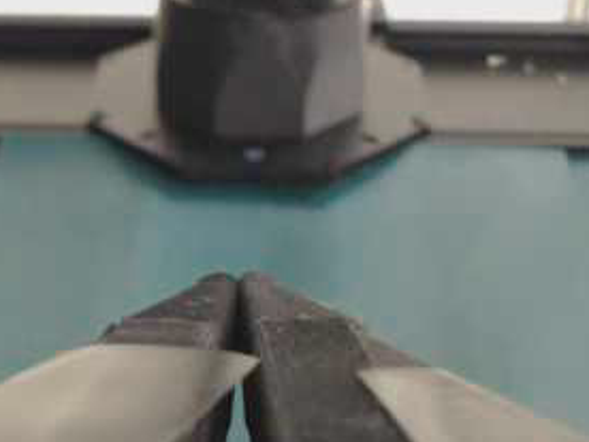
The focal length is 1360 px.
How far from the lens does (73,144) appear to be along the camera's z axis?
0.702m

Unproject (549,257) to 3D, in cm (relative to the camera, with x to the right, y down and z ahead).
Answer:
(11.6, 1.6, 61.8)

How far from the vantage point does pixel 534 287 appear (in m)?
0.596

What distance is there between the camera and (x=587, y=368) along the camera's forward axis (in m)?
0.546

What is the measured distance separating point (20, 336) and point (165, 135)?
0.166m

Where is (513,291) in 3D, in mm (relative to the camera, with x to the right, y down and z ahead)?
(95, 31, 594)

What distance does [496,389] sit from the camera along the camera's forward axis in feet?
1.746

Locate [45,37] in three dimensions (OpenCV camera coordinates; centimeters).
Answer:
(-14.9, -11.0, 81.1)

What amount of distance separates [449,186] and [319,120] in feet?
0.243

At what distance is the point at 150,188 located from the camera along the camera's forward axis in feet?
2.176

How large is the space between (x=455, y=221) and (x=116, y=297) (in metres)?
0.168

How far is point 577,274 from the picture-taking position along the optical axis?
1.988 ft

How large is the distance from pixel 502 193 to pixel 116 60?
0.237 meters

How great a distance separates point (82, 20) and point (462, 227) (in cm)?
29.8

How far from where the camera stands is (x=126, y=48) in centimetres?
81.7

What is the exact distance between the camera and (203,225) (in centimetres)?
63.6

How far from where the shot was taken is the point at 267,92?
67.0 cm

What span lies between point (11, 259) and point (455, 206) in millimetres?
212
